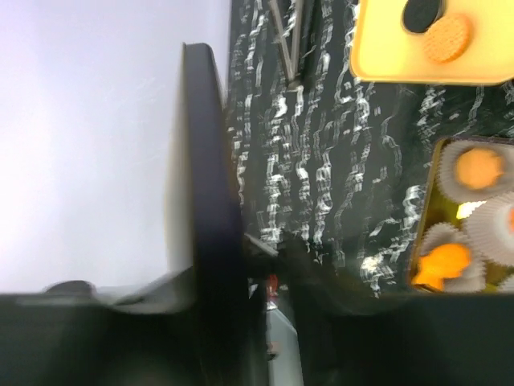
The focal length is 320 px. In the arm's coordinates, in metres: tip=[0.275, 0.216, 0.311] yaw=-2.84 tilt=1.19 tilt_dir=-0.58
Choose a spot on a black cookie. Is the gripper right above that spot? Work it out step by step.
Black cookie: pixel (420, 12)
Going straight down, the gripper lands at: (501, 204)
Gap right in the image ≈ -0.087 m
Gap up in the image ≈ 0.213 m
Image right, in the arm's axes = (cos(yaw), sin(yaw)) = (cos(-2.84), sin(-2.84)) = (-0.955, -0.297)
Image up, in the arm's axes = (-sin(yaw), cos(yaw)) = (0.297, -0.955)
Move = gap right × image right + gap up × image up = -0.087 × (-0.955, -0.297) + 0.213 × (0.297, -0.955) = (0.146, -0.178) m
Target = tip + move = (0.275, 0.216) + (0.146, -0.178) = (0.421, 0.038) m
Length of the move = √(0.146² + (-0.178)²) = 0.230 m
Lined up (within 0.02 m)? 0.230 ≥ 0.02, so no
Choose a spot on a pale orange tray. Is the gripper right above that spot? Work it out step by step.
Pale orange tray: pixel (388, 54)
Going straight down, the gripper lands at: (501, 204)
Gap right in the image ≈ -0.137 m
Gap up in the image ≈ 0.184 m
Image right, in the arm's axes = (cos(yaw), sin(yaw)) = (cos(-2.84), sin(-2.84)) = (-0.955, -0.297)
Image up, in the arm's axes = (-sin(yaw), cos(yaw)) = (0.297, -0.955)
Move = gap right × image right + gap up × image up = -0.137 × (-0.955, -0.297) + 0.184 × (0.297, -0.955) = (0.185, -0.135) m
Target = tip + move = (0.275, 0.216) + (0.185, -0.135) = (0.460, 0.081) m
Length of the move = √(0.185² + (-0.135)²) = 0.229 m
Lined up (within 0.02 m)? 0.229 ≥ 0.02, so no
